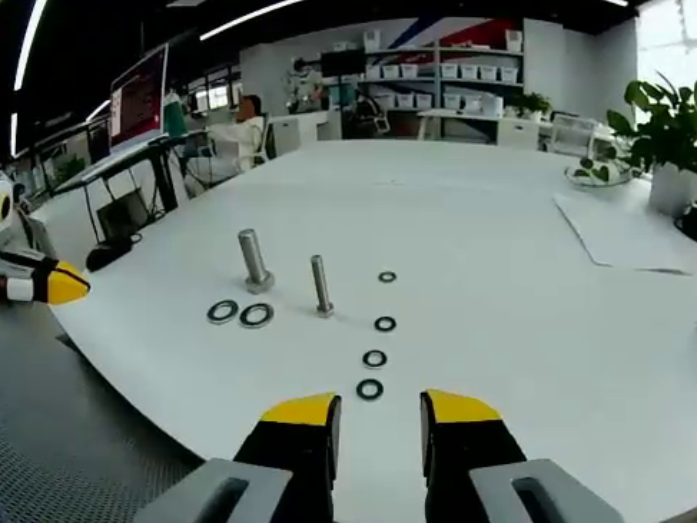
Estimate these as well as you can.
Can you tell how far the spot at column 594, row 138 is from the camera? Roughly is fine.
187 cm
Can you tell how far the spot at column 352, row 135 is from the camera? Roughly is fine.
437 cm
Can you tell how far the spot at column 251, row 58 is from the camera? Roughly is fine.
507 cm
Can you tell how far the spot at column 229, row 168 is from the camera? Roughly is fine.
216 cm
Can you tell how far the spot at column 324, row 149 is from the camera? Roughly is fine.
103 cm
Can you tell how far the spot at column 203, row 383 is from the camera? Roughly is fine.
22 cm
What's the distance between the spot at column 229, row 168 and the spot at column 352, row 135? Roughly is fine.
270 cm
